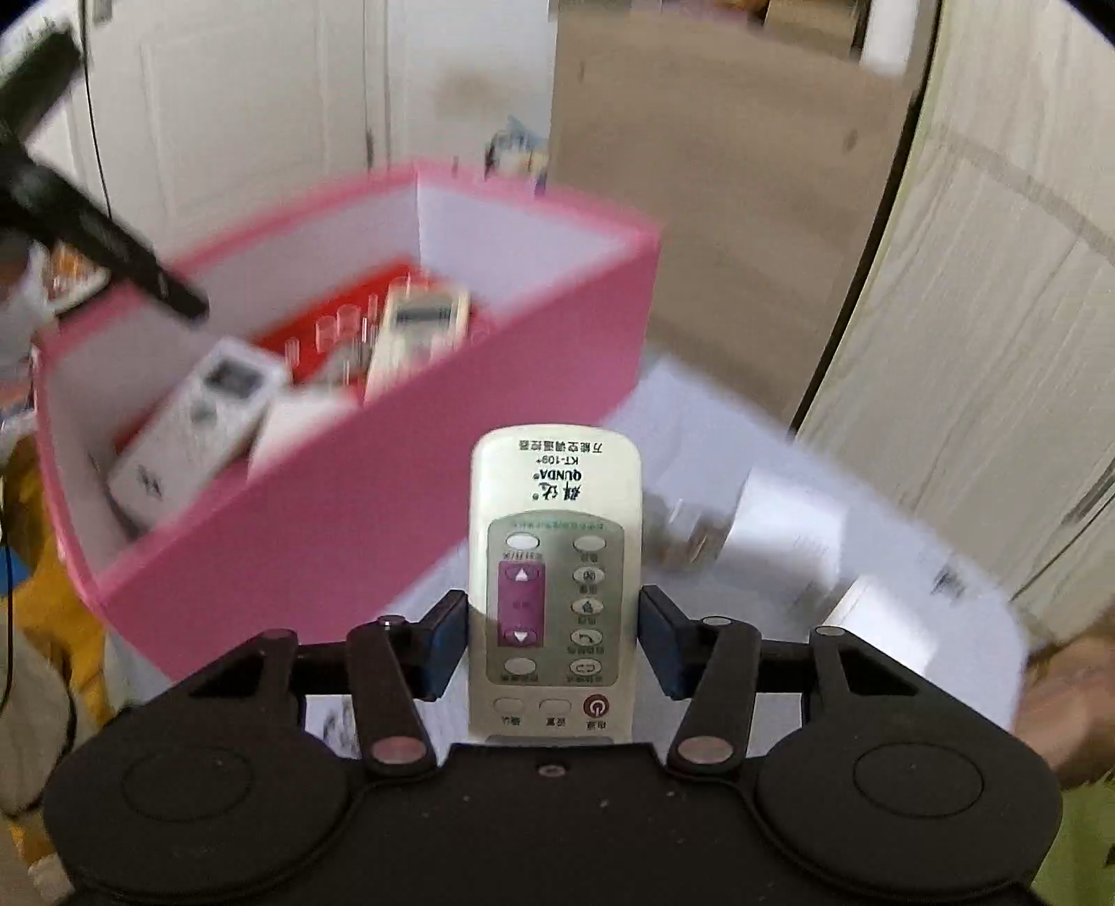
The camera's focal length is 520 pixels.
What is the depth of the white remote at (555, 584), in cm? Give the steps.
Physical span ~ 4.1 cm
Opposite edges: (468, 583), (641, 585)
Span in pixels = sqrt((641 - 468)**2 + (585 - 583)**2) = 173 px
Distance = focal length * physical span / span in pixels = 520 * 4.1 / 173 = 12.3 cm
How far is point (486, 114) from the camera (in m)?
1.060
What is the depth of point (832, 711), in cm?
6.1
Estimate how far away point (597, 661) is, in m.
0.117
